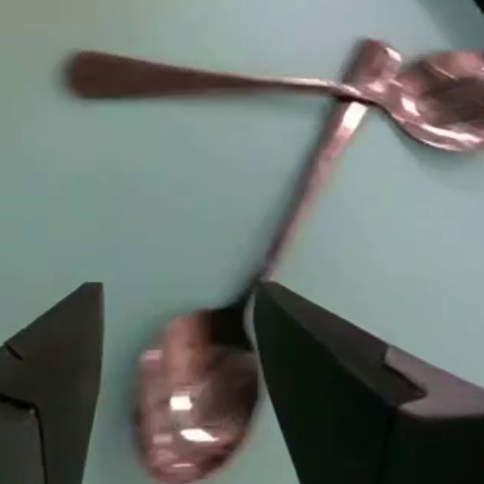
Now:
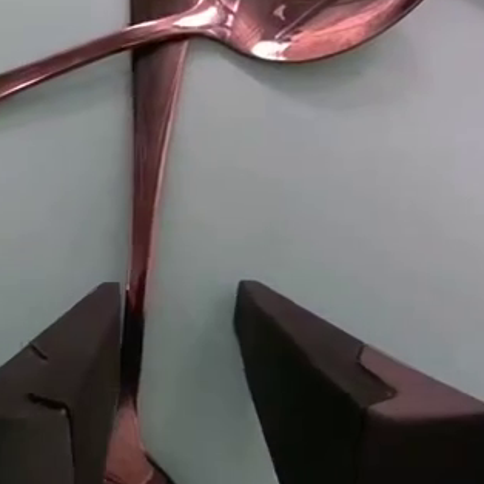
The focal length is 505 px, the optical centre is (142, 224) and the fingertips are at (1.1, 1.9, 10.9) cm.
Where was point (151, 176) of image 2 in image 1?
[311, 182]
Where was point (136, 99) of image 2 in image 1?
[325, 127]
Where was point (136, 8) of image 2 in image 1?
[346, 73]
